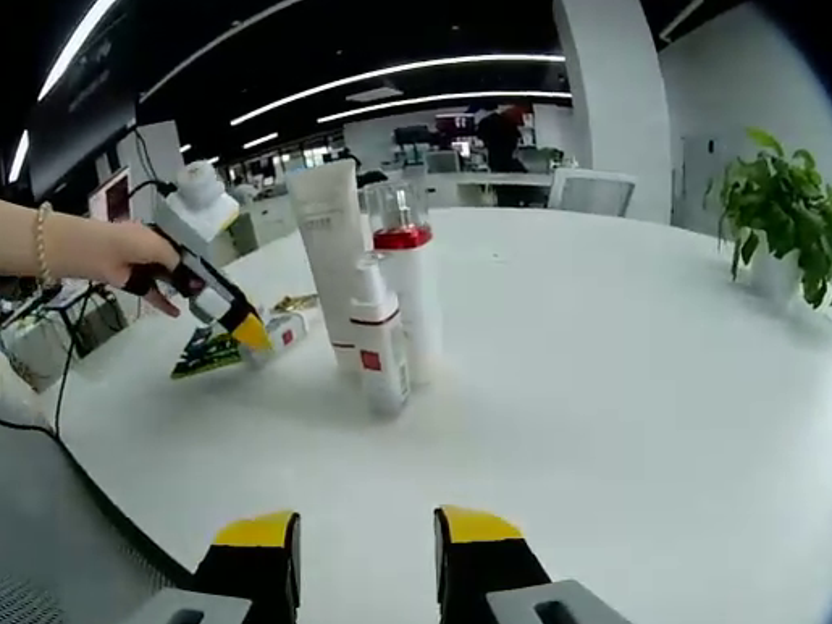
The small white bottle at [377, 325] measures 33 mm across.
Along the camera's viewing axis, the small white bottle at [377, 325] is 221 mm out.
